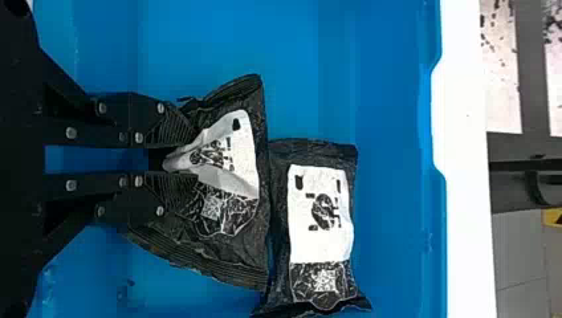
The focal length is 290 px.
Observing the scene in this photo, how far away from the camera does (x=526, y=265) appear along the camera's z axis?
1590 mm

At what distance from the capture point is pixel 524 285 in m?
1.567

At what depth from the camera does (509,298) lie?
150.8cm

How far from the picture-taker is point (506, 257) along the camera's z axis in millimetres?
1524

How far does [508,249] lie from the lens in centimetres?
153.2

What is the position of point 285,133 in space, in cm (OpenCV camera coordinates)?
(0.1, -2.0, 23.9)

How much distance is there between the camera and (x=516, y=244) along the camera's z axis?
1563 millimetres

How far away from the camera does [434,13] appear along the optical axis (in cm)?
21.0

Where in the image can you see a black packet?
(236, 229)

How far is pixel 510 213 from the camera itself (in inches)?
61.58

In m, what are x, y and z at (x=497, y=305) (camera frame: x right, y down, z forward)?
(1.096, 0.761, 1.469)
